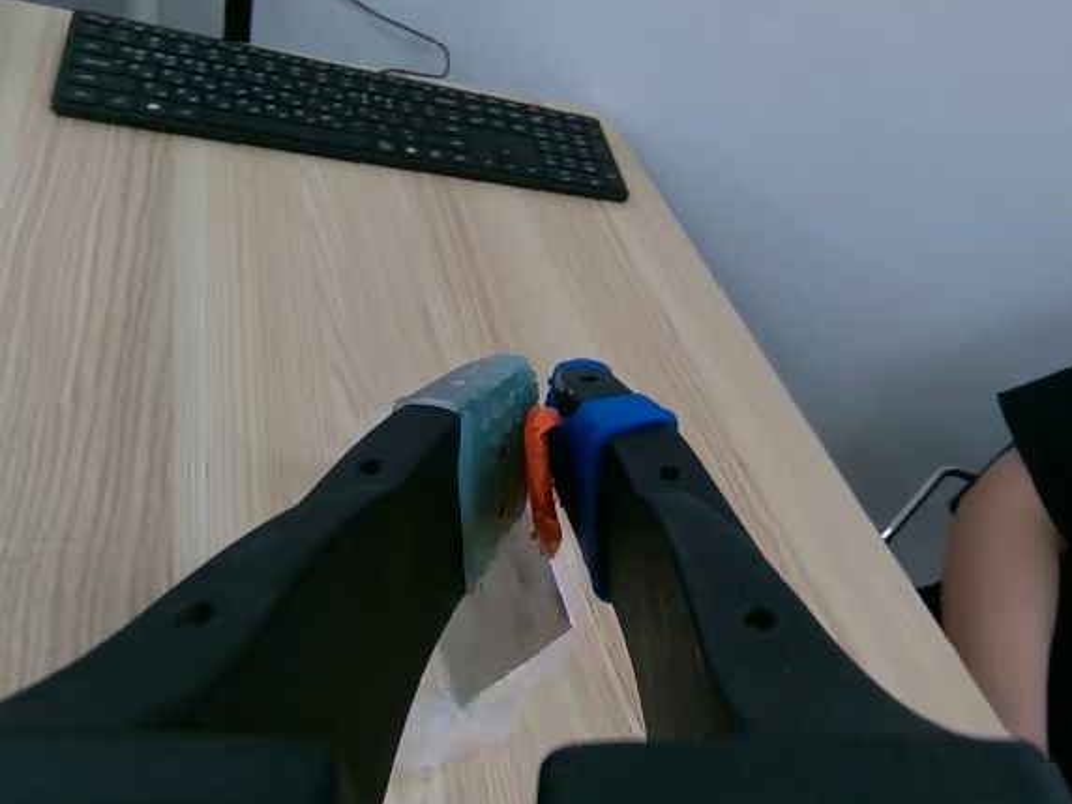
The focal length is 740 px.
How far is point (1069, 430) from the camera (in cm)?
56.7
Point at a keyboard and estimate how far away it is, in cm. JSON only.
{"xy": [126, 74], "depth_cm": 48.7}
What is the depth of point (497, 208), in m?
0.567
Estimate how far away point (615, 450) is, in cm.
9.7
